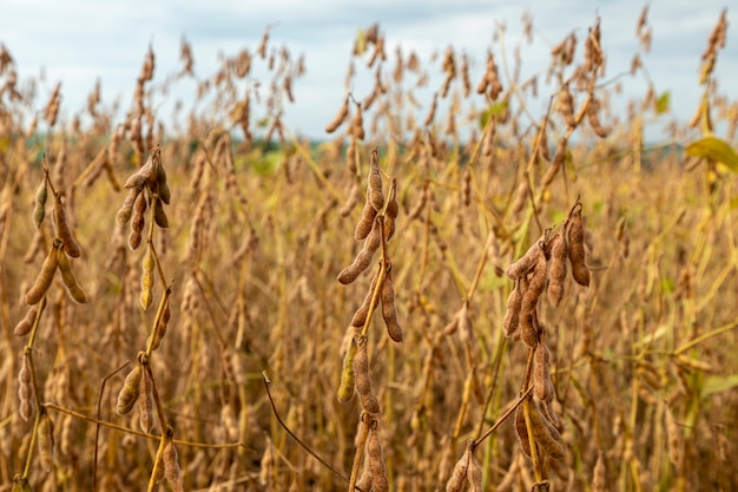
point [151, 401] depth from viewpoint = 0.65 m
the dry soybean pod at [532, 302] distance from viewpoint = 0.58 m
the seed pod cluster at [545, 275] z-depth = 0.58 m
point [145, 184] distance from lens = 0.64 m
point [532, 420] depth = 0.60 m
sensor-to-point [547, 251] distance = 0.59 m
